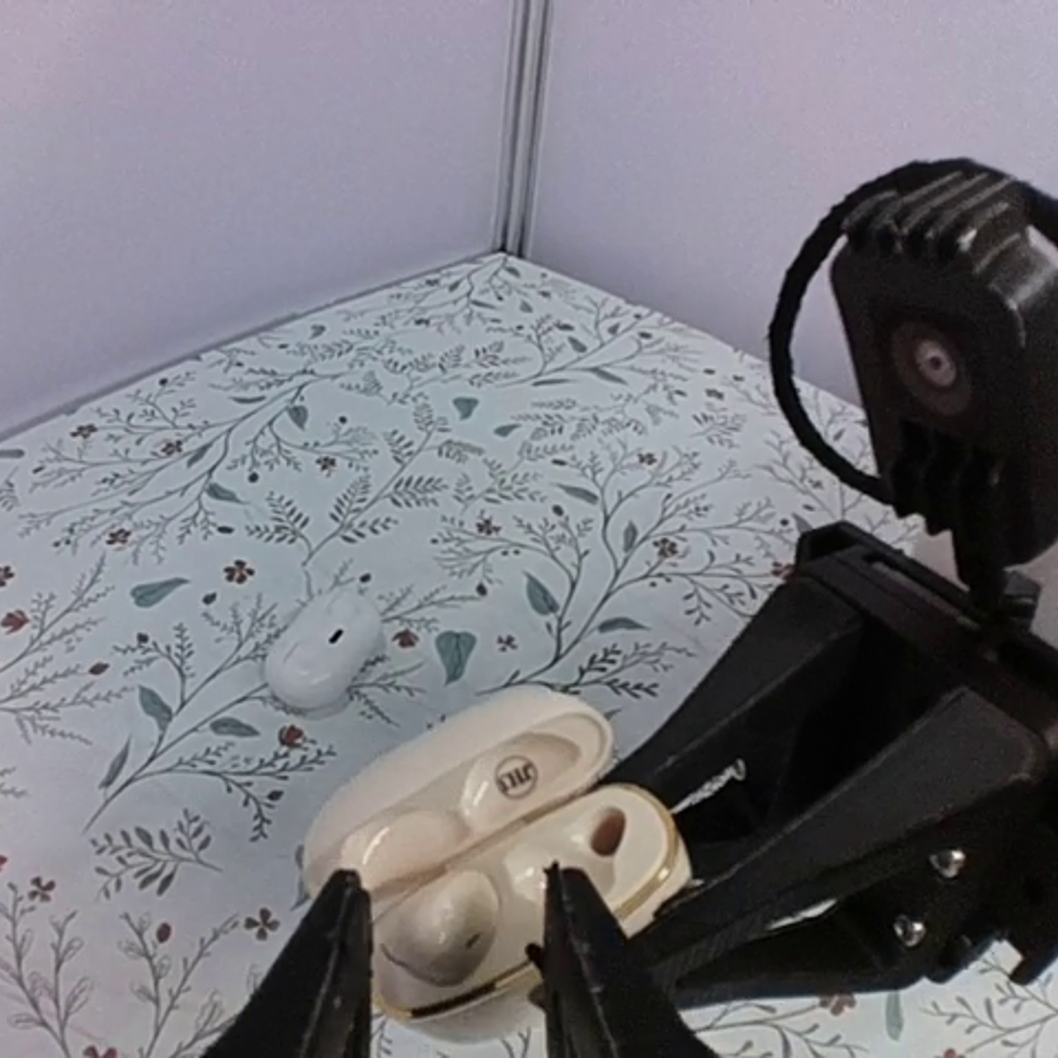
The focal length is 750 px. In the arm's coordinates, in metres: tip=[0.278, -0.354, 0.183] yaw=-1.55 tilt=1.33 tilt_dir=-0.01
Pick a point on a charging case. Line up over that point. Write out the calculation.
Charging case: at (450, 827)
Spot straight below the gripper: (457, 906)
Offset right in the picture ≈ -0.001 m
Offset up in the picture ≈ 0.014 m
Picture right, in the arm's axes = (cos(yaw), sin(yaw)) = (cos(-1.55), sin(-1.55)) = (0.021, -1.000)
Picture up, in the arm's axes = (-sin(yaw), cos(yaw)) = (1.000, 0.021)
Move = offset right × picture right + offset up × picture up = -0.001 × (0.021, -1.000) + 0.014 × (1.000, 0.021) = (0.014, 0.001) m
Goal = tip + move = (0.278, -0.354) + (0.014, 0.001) = (0.292, -0.353) m
Distance to move = √(0.014² + 0.001²) = 0.014 m
Lined up to begin with (within 0.02 m)? 0.014 < 0.02, so yes
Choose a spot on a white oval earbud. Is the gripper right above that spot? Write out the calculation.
White oval earbud: at (441, 937)
Spot straight below the gripper: (457, 906)
Offset right in the picture ≈ -0.002 m
Offset up in the picture ≈ -0.004 m
Picture right, in the arm's axes = (cos(yaw), sin(yaw)) = (cos(-1.55), sin(-1.55)) = (0.021, -1.000)
Picture up, in the arm's axes = (-sin(yaw), cos(yaw)) = (1.000, 0.021)
Move = offset right × picture right + offset up × picture up = -0.002 × (0.021, -1.000) + (-0.004) × (1.000, 0.021) = (-0.004, 0.002) m
Goal = tip + move = (0.278, -0.354) + (-0.004, 0.002) = (0.274, -0.352) m
Distance to move = √((-0.004)² + 0.002²) = 0.004 m
Lined up (within 0.02 m)? 0.004 < 0.02, so yes
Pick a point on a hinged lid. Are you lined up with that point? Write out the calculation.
Hinged lid: at (530, 748)
Spot straight below the gripper: (457, 906)
Offset right in the picture ≈ 0.010 m
Offset up in the picture ≈ 0.024 m
Picture right, in the arm's axes = (cos(yaw), sin(yaw)) = (cos(-1.55), sin(-1.55)) = (0.021, -1.000)
Picture up, in the arm's axes = (-sin(yaw), cos(yaw)) = (1.000, 0.021)
Move = offset right × picture right + offset up × picture up = 0.010 × (0.021, -1.000) + 0.024 × (1.000, 0.021) = (0.024, -0.009) m
Goal = tip + move = (0.278, -0.354) + (0.024, -0.009) = (0.302, -0.363) m
Distance to move = √(0.024² + (-0.009)²) = 0.026 m
Lined up (within 0.02 m)? 0.026 ≥ 0.02, so no
